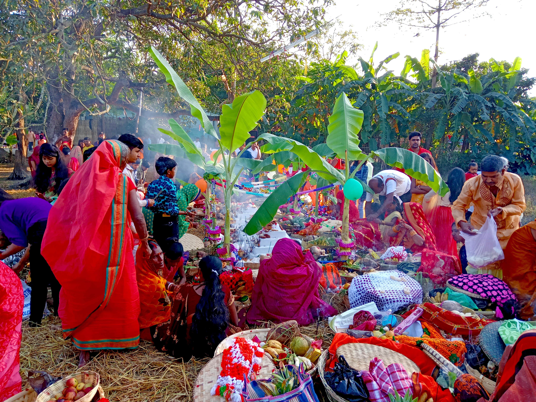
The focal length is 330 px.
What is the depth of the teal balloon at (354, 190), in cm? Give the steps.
Edge pixels: (352, 178), (352, 200)
Real size: about 29.9 cm
Size in pixels = 200 - 178 = 22 px
Distance = focal length * real size / size in pixels = 330 * 29.9 / 22 = 448.5 cm
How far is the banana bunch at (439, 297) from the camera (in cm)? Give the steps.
Edge pixels: (429, 297), (448, 297)
Real size: about 20.8 cm
Size in pixels = 448 - 429 = 19 px
Distance = focal length * real size / size in pixels = 330 * 20.8 / 19 = 361.3 cm
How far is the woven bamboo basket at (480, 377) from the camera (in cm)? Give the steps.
Edge pixels: (464, 363), (495, 387)
Real size: about 28.0 cm
Size in pixels = sqrt((495 - 464)^2 + (387 - 363)^2) = 39 px
Distance = focal length * real size / size in pixels = 330 * 28.0 / 39 = 236.9 cm
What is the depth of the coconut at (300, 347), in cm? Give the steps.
Edge pixels: (291, 339), (307, 351)
Real size: about 16.6 cm
Size in pixels = sqrt((307 - 291)^2 + (351 - 339)^2) = 20 px
Distance = focal length * real size / size in pixels = 330 * 16.6 / 20 = 273.9 cm
